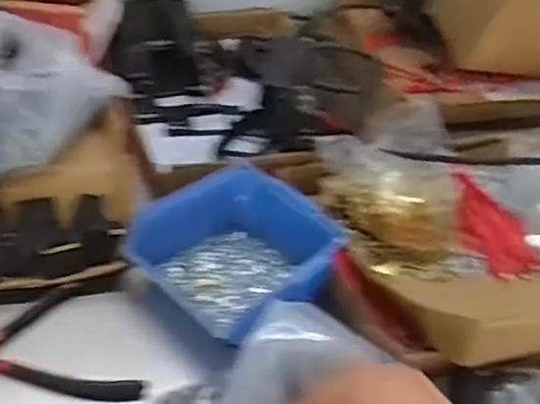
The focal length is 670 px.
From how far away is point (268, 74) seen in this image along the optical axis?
2.583ft

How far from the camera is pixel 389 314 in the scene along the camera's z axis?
528 mm

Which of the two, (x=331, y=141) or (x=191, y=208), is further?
(x=331, y=141)

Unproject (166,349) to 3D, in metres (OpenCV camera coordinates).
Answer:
(-0.081, 0.116, 0.517)

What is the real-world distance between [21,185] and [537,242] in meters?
0.46

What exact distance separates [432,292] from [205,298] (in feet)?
0.63

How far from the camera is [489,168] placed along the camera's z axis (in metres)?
0.72

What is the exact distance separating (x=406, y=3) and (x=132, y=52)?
1.196 feet

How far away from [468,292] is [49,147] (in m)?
0.37

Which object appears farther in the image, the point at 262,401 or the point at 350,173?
the point at 350,173

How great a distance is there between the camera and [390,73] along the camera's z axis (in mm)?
843

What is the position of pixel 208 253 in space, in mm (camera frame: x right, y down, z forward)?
(-54, 45, 582)

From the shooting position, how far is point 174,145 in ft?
2.29

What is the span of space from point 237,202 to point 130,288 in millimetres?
130

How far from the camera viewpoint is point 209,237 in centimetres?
59.9

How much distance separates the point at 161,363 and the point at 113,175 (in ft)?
0.55

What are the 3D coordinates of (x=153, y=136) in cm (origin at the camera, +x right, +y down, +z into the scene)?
(-12.4, -7.0, 71.0)

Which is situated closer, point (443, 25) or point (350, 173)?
point (350, 173)

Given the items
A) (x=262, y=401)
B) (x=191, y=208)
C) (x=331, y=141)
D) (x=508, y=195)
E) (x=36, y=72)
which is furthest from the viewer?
(x=508, y=195)

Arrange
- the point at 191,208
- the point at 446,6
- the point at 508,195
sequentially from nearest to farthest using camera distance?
the point at 191,208 < the point at 508,195 < the point at 446,6

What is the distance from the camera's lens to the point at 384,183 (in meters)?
0.59

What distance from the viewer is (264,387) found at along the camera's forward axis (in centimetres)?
41.7

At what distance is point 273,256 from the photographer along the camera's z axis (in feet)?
1.92
